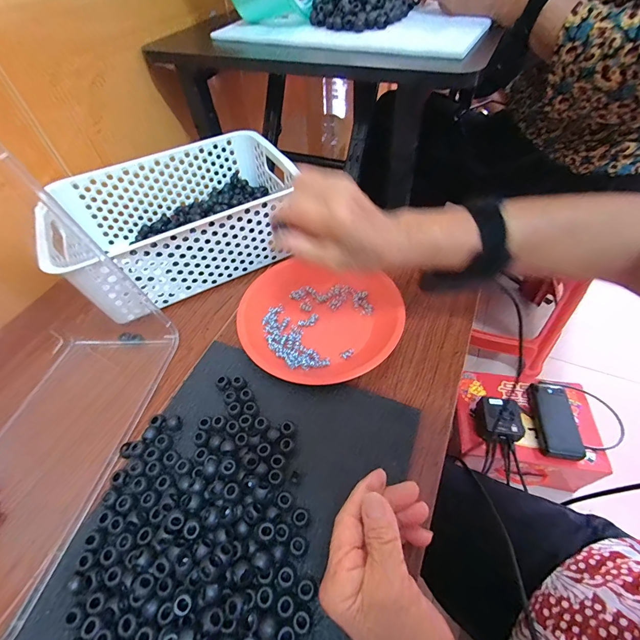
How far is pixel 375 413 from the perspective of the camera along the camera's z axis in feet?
1.132

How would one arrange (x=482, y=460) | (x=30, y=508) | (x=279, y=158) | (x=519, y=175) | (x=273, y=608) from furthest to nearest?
(x=482, y=460), (x=519, y=175), (x=279, y=158), (x=30, y=508), (x=273, y=608)

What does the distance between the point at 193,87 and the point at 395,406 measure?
55.9 centimetres

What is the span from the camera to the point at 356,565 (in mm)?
213

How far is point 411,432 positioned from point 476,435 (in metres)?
0.462

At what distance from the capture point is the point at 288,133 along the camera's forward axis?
1.224 metres

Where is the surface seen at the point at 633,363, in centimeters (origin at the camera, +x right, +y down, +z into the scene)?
(82.7, 11.5, 89.3)

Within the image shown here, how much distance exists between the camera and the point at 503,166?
0.573 m

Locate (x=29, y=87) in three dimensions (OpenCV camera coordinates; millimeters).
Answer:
(-355, -285, 414)

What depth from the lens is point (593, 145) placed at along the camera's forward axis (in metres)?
0.506

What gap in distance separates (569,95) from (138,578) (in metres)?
0.677

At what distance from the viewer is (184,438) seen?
1.092ft

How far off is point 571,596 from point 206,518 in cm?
31.1

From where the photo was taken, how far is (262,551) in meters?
0.259

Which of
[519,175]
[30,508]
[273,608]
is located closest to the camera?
[273,608]

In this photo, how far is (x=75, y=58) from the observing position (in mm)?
448

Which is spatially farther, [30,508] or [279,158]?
[279,158]

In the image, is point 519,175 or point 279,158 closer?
point 279,158

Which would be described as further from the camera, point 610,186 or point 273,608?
point 610,186

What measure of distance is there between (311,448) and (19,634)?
25.4 centimetres

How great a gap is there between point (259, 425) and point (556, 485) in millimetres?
773

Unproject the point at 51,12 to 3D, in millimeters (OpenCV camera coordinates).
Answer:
(-327, -375, 412)

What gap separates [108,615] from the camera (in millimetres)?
248
